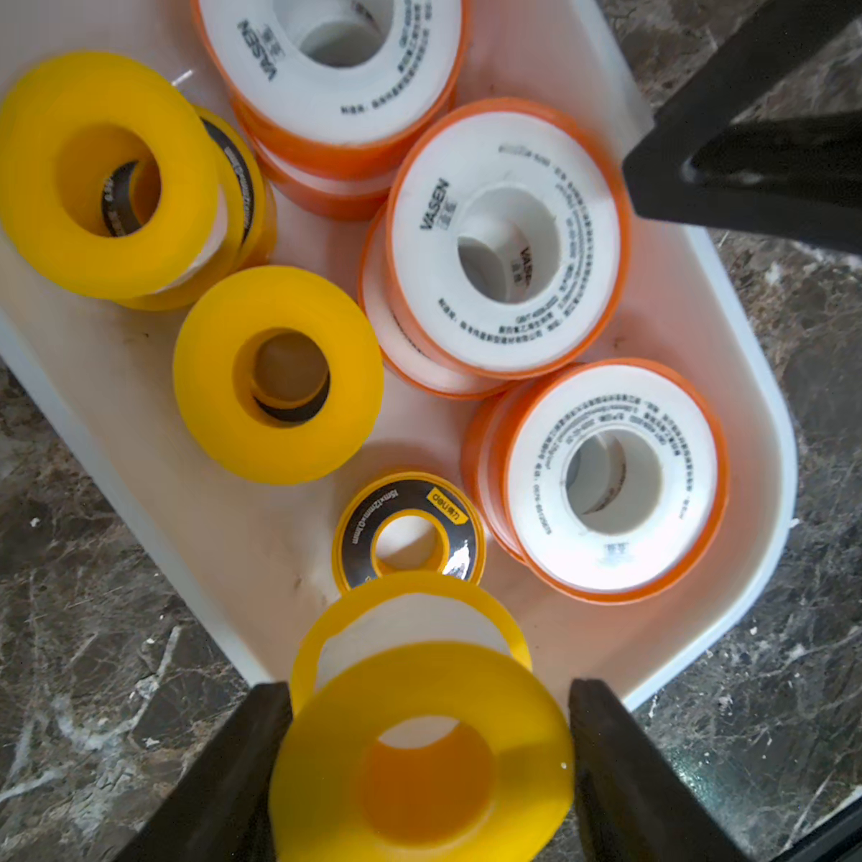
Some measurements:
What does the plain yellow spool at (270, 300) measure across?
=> The real-world width of the plain yellow spool at (270, 300) is close to 0.06 metres.
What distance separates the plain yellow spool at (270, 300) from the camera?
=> Seen from the camera, the plain yellow spool at (270, 300) lies at a depth of 0.14 metres.
